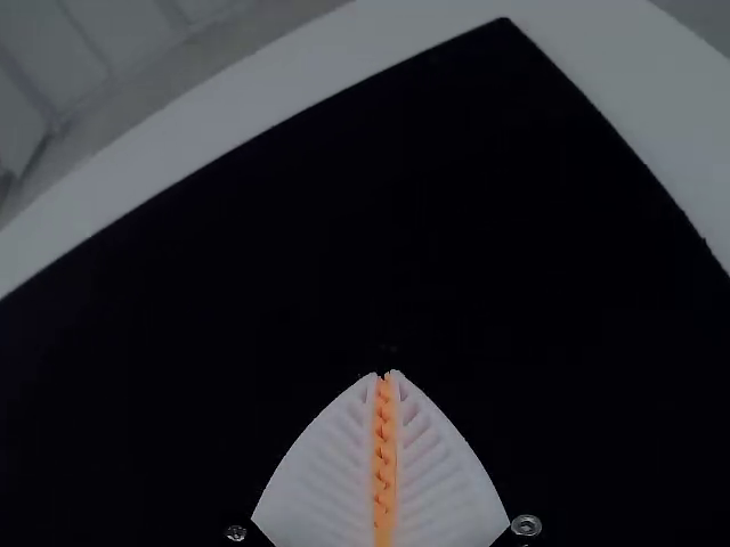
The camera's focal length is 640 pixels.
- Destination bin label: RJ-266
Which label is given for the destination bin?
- RJ-266
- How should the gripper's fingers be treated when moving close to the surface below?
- Lower them slowly and avoid pressing their tips hard into the surface, so they don't bend or catch.
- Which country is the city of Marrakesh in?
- Marrakesh is in Morocco.
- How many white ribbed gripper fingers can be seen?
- Two white ribbed fingers can be seen.
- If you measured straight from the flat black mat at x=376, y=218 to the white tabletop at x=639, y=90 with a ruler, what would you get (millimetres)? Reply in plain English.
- Close to 292 millimeters.
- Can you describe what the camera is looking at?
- A large, flat black surface fills most of the view, with a pale grey or white border around its far edges. At the bottom, the gripper's pale ribbed fingers meet along an orange strip. Nothing appears to be lying on the black area.
